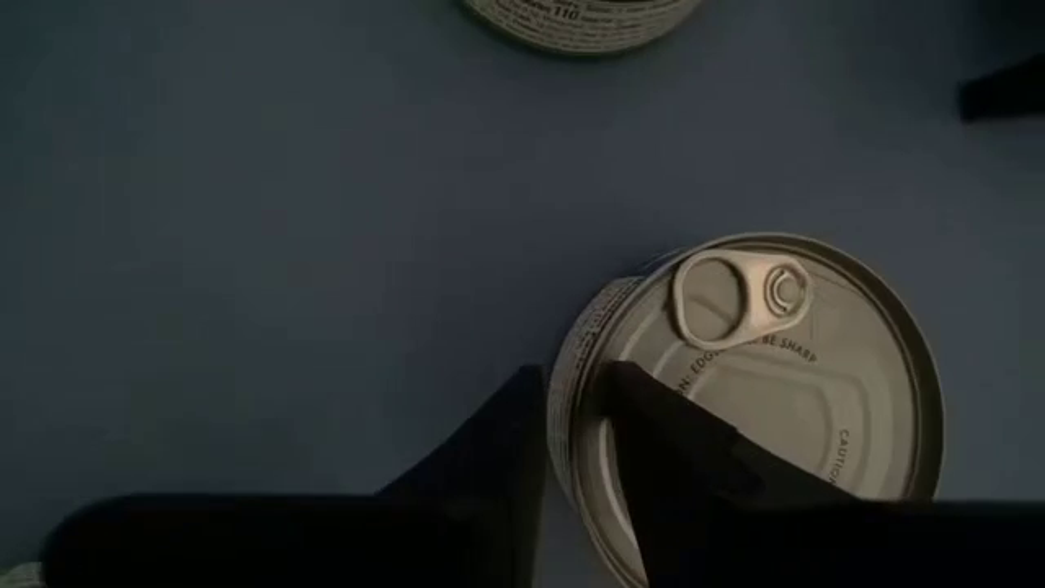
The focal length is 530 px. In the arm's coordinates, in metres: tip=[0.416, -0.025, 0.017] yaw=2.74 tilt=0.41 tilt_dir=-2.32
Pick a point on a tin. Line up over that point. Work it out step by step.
Tin: at (825, 386)
Where the gripper would land: (578, 387)
Offset right in the image ≈ 0.052 m
Offset up in the image ≈ -0.001 m
Image right, in the arm's axes = (cos(yaw), sin(yaw)) = (cos(2.74), sin(2.74)) = (-0.920, 0.391)
Image up, in the arm's axes = (-sin(yaw), cos(yaw)) = (-0.391, -0.920)
Move = offset right * image right + offset up * image up = 0.052 * (-0.920, 0.391) + (-0.001) * (-0.391, -0.920) = (-0.047, 0.021) m
Target = tip + move = (0.416, -0.025) + (-0.047, 0.021) = (0.369, -0.004) m
Length of the move = sqrt((-0.047)^2 + 0.021^2) = 0.051 m
Lined up before moving (within 0.02 m)? 0.051 >= 0.02, so no
